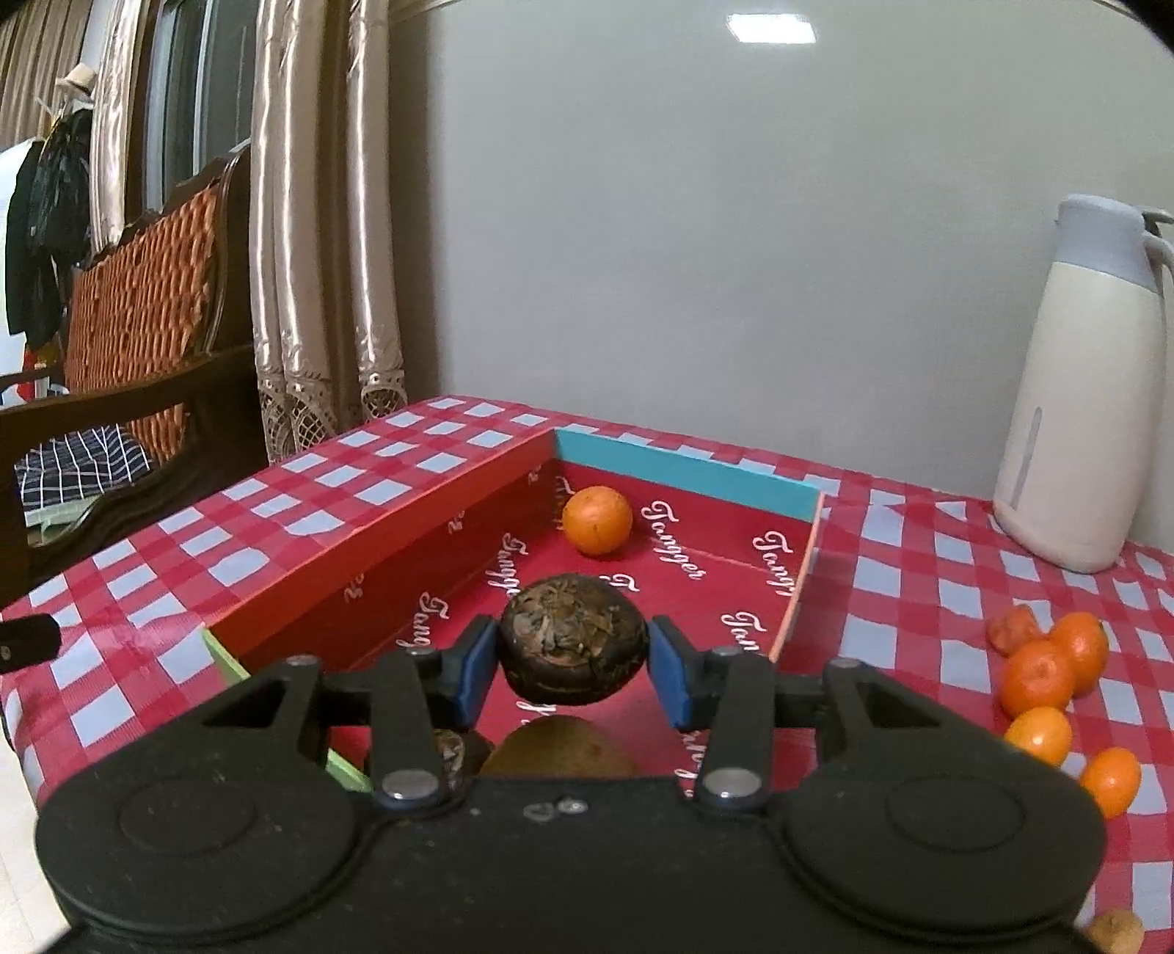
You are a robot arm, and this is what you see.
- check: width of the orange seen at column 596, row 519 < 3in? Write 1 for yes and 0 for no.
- 1
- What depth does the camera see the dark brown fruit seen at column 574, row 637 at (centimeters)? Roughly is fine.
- 12cm
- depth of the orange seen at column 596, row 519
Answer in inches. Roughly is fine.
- 11in
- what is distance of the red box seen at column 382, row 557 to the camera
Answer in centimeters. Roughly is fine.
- 23cm
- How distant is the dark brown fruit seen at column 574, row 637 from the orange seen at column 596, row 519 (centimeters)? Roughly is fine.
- 17cm
